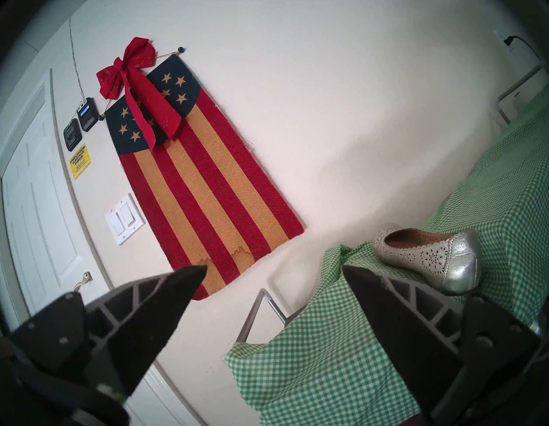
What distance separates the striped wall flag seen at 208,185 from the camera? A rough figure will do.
The depth is 56 centimeters.
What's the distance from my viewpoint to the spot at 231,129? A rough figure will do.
That's 56 centimeters.
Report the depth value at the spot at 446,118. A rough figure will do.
Maybe 50 centimeters.
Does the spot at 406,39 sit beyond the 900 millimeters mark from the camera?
no
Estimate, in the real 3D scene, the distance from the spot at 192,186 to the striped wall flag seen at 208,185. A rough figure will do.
Approximately 4 centimeters.
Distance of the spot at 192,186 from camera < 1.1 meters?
yes
